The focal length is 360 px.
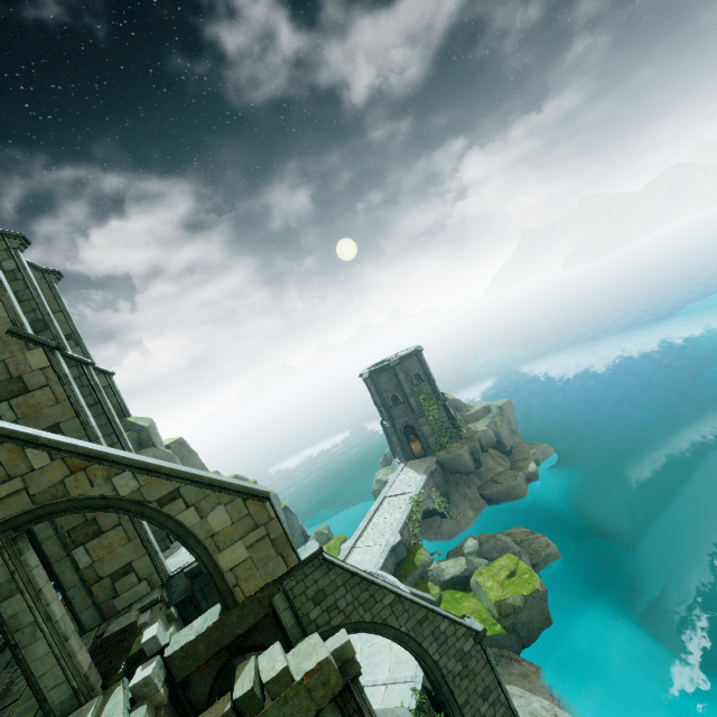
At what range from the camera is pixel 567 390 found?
215 ft

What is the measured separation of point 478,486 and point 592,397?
135ft

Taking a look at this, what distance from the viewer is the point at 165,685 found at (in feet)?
29.3

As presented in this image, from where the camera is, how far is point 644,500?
110 feet

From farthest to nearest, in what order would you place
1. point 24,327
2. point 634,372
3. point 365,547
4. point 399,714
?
point 634,372 → point 365,547 → point 24,327 → point 399,714

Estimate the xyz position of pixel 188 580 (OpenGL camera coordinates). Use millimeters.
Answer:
(-6181, -8098, -13055)

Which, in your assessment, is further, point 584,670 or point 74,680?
point 584,670

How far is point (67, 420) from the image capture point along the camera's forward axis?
486 inches

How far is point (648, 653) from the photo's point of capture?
1773cm

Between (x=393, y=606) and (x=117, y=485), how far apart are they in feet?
29.8

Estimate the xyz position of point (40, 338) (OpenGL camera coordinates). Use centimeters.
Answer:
(-1087, 67, -1227)

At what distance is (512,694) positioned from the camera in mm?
15906

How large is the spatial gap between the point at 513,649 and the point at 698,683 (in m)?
8.13

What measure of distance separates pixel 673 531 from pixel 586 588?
13.1 m

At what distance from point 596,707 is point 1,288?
93.3 ft

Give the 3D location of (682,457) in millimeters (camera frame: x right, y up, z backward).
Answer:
(33360, -10198, -36875)

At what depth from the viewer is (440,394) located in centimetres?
3622

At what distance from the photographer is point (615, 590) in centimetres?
2308

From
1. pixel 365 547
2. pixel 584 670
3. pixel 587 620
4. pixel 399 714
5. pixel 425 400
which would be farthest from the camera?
pixel 425 400

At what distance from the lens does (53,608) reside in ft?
27.7

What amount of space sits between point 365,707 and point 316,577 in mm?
3930

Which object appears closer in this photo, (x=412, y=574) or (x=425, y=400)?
(x=412, y=574)

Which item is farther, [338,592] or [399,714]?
[338,592]
